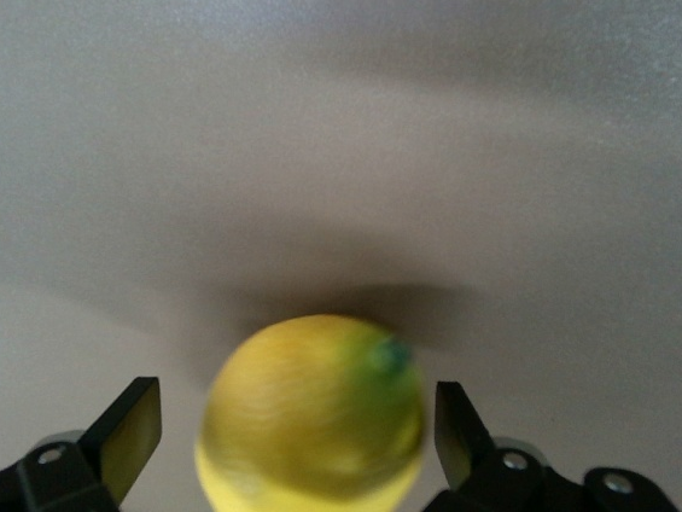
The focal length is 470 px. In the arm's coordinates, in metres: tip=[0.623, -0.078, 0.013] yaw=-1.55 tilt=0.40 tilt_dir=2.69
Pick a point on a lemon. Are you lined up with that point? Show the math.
Lemon: pixel (314, 417)
Where the gripper would land: (307, 379)
Gap right in the picture ≈ 0.014 m
Gap up in the picture ≈ 0.030 m (measured in the arm's xy plane; from this camera angle, the point appears below the landing spot)
Picture right, in the arm's axes = (cos(yaw), sin(yaw)) = (cos(-1.55), sin(-1.55)) = (0.021, -1.000)
Picture up, in the arm's axes = (-sin(yaw), cos(yaw)) = (1.000, 0.021)
Move = gap right × picture right + gap up × picture up = 0.014 × (0.021, -1.000) + 0.030 × (1.000, 0.021) = (0.030, -0.013) m
Target = tip + move = (0.623, -0.078) + (0.030, -0.013) = (0.653, -0.091) m
Distance to move = √(0.030² + (-0.013)²) = 0.033 m
Lined up (within 0.02 m)? 0.033 ≥ 0.02, so no
